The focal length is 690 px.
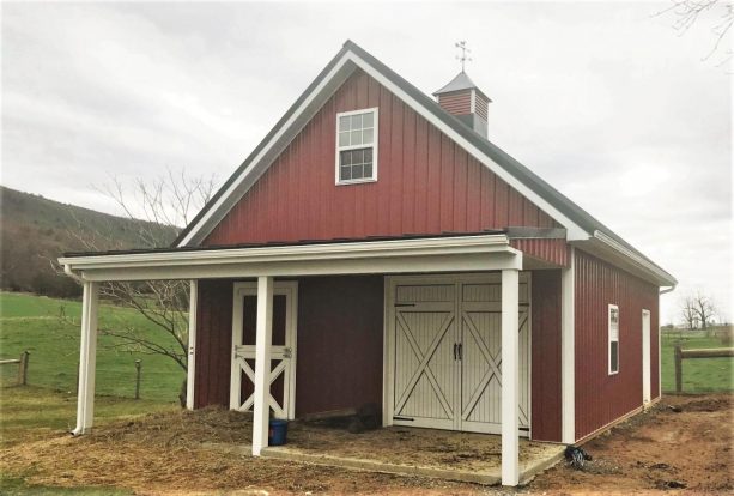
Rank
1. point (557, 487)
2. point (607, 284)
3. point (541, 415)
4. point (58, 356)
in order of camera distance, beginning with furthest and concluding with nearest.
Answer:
1. point (58, 356)
2. point (607, 284)
3. point (541, 415)
4. point (557, 487)

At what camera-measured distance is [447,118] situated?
36.6 ft

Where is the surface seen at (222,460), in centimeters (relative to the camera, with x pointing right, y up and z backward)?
(-200, -293, -950)

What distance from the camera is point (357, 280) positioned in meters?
12.6

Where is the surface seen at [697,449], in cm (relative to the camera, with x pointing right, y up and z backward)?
(520, -317, -1084)

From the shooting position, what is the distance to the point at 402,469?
8.43 m

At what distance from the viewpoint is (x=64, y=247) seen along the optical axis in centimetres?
3069

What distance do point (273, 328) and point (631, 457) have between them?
21.3ft

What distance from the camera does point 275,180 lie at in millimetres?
13023

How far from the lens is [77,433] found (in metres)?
11.6

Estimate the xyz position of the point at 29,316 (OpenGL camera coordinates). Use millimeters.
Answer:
(-14941, -3046, -30516)

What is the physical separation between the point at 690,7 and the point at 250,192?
9.11m

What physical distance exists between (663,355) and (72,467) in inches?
1067

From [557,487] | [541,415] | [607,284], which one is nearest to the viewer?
[557,487]

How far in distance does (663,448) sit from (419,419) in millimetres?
3917

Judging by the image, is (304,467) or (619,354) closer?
(304,467)

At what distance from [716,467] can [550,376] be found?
247 centimetres

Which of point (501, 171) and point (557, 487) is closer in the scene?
point (557, 487)

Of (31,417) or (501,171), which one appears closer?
(501,171)

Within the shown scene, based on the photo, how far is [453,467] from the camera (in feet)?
27.6

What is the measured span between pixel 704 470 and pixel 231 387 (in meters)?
7.99

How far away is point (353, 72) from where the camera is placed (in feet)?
40.3

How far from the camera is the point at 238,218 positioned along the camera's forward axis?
13.5 meters
